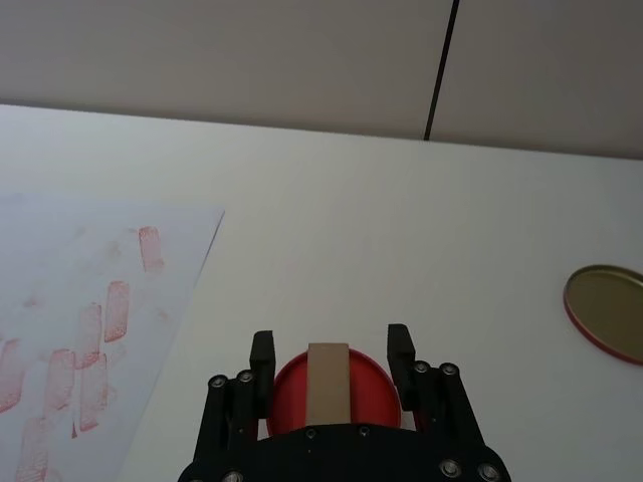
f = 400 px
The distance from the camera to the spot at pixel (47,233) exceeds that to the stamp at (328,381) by 4.4 inches.
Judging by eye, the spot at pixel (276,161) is 12.5 inches from the camera.
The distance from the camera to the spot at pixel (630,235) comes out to 10.6 inches.
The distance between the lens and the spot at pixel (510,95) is 12.4 inches.
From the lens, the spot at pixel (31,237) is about 10.5 inches away.
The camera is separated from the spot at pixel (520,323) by 8.9 inches.
